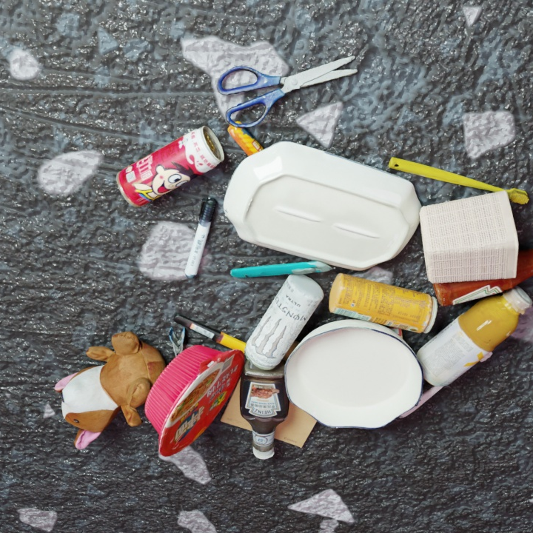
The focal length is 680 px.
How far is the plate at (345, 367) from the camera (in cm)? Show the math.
Edges: (284, 373), (422, 373)
Real size across the line of sight ≈ 20.6 cm
Apparent size = 422 − 284 = 138 px
Depth = focal length × real size / apparent size = 680 × 20.6 / 138 = 101.5 cm
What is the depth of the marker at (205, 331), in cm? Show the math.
Edges: (174, 317), (245, 349)
Real size across the line of sight ≈ 11.9 cm
Apparent size = √((245 − 174)² + (349 − 317)²) = 78 px
Depth = focal length × real size / apparent size = 680 × 11.9 / 78 = 103.7 cm
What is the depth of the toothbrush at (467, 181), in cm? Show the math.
Edges: (390, 161), (529, 199)
Real size across the line of sight ≈ 18.7 cm
Apparent size = √((529 − 390)² + (199 − 161)²) = 144 px
Depth = focal length × real size / apparent size = 680 × 18.7 / 144 = 88.3 cm
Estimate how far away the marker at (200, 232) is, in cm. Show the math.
Edges: (210, 197), (188, 278)
Real size across the line of sight ≈ 11.6 cm
Apparent size = √((210 − 188)² + (278 − 197)²) = 84 px
Depth = focal length × real size / apparent size = 680 × 11.6 / 84 = 93.9 cm
